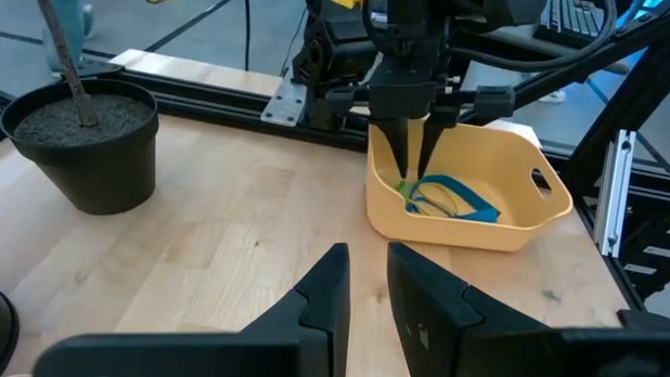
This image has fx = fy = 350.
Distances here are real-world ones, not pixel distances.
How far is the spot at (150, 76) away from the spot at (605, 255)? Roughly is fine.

67 cm

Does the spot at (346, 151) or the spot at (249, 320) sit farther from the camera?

the spot at (346, 151)

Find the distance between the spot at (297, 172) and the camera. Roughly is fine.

44 cm

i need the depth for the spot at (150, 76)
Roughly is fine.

54 cm

